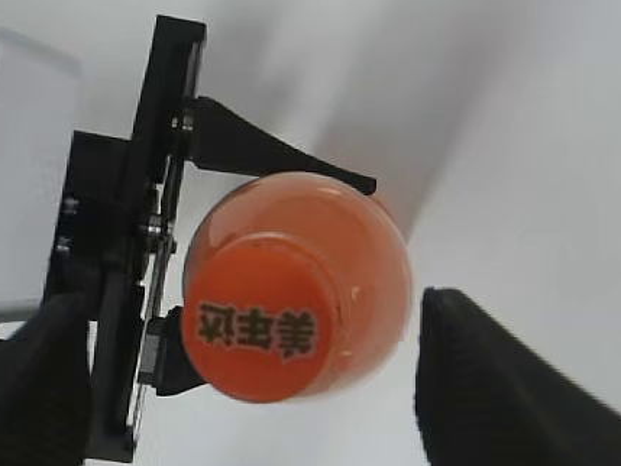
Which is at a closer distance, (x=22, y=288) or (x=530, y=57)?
(x=22, y=288)

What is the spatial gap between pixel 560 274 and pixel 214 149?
18.9 centimetres

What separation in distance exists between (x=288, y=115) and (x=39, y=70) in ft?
0.655

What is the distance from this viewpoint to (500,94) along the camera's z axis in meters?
0.349

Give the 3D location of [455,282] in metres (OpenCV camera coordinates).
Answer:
(0.071, 0.024, 0.356)

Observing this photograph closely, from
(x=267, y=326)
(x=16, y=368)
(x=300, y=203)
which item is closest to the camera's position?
(x=16, y=368)

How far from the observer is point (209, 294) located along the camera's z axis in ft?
0.427

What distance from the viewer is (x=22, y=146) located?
170 millimetres

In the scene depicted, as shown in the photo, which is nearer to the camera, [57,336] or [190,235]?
[57,336]

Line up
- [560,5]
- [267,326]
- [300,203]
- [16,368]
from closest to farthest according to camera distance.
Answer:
[16,368]
[267,326]
[300,203]
[560,5]

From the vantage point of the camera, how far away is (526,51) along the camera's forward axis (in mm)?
346

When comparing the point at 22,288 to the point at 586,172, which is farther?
the point at 586,172

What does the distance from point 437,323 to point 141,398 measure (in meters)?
0.179

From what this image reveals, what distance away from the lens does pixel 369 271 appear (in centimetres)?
16.2

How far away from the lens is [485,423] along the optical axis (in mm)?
94

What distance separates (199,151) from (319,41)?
139mm

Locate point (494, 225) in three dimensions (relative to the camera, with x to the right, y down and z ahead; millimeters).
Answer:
(89, -4, 352)

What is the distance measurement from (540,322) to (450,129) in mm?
101

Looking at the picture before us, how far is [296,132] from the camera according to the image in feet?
1.189

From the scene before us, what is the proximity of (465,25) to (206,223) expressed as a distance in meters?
0.217

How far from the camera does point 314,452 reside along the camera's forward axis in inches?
14.54

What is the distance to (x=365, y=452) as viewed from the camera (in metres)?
0.366

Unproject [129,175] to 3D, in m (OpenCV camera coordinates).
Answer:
(-0.060, -0.019, 0.232)
